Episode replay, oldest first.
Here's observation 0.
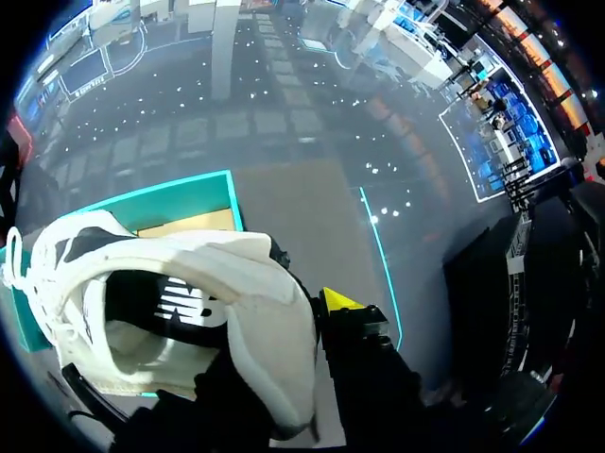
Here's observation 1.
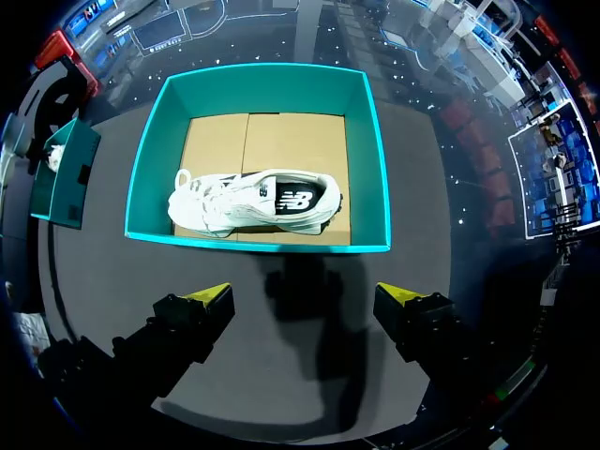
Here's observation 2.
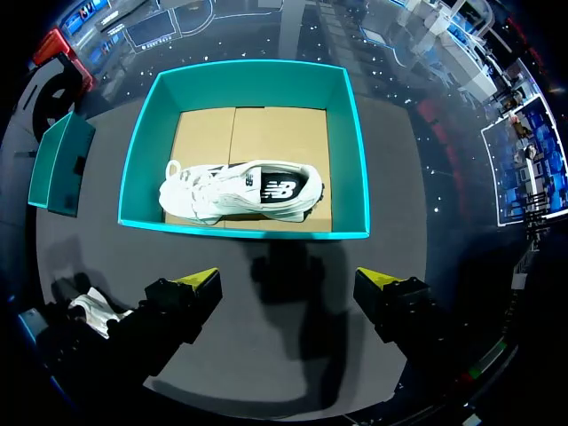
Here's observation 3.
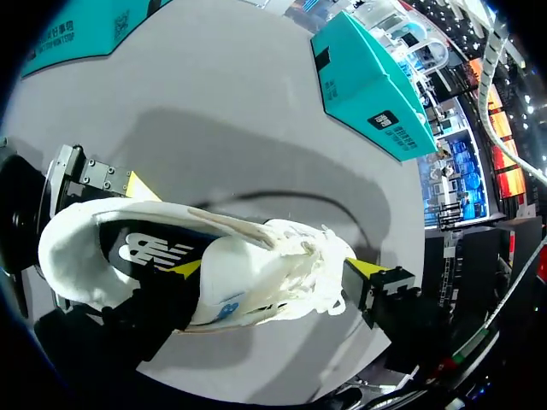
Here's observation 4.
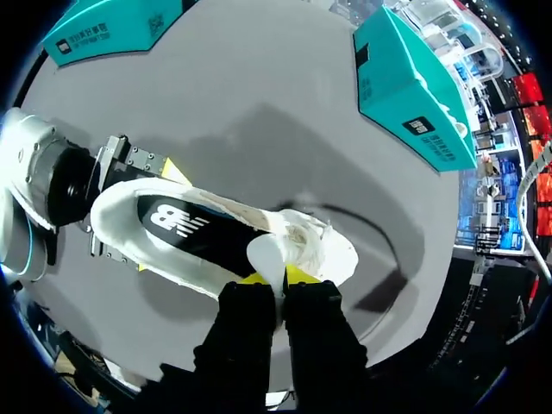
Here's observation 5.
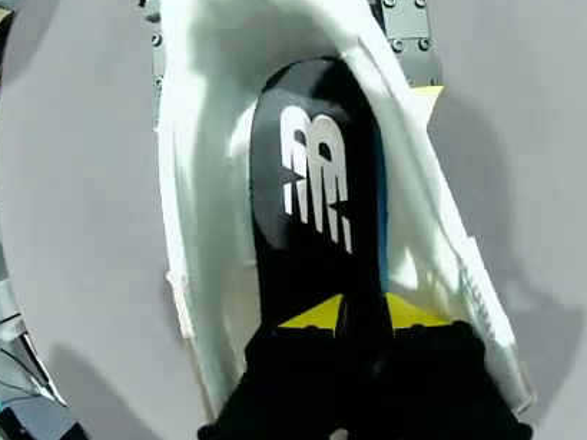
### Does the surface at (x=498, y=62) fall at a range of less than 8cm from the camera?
no

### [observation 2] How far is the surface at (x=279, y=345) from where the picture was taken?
32.1cm

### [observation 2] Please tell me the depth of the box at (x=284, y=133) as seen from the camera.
38.4cm

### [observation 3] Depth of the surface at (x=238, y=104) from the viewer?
21.7cm

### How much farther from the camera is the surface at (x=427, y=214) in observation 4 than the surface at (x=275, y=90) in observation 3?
10.3cm

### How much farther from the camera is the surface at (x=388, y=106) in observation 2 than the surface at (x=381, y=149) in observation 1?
19.4cm

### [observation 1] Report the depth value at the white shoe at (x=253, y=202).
25.6cm

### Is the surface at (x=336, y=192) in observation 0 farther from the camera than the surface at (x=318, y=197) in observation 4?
yes

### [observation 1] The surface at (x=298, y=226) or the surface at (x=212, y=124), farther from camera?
the surface at (x=212, y=124)

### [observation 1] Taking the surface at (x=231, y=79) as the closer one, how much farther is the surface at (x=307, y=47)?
17.2cm

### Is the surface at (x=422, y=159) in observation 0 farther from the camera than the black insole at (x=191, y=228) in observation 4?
yes

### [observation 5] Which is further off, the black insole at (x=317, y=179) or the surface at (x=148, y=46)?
the surface at (x=148, y=46)

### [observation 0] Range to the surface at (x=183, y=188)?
24.7cm

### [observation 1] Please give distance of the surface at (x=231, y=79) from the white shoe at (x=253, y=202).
24.0cm

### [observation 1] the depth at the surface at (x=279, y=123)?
38.6cm

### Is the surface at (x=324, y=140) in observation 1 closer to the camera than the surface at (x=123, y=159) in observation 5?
no

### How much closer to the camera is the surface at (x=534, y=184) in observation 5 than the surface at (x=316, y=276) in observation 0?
26.4cm

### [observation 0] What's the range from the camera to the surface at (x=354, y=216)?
47.4cm

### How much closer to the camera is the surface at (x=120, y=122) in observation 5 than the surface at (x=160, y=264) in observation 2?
14.8cm

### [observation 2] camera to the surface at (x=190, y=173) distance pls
29.4cm

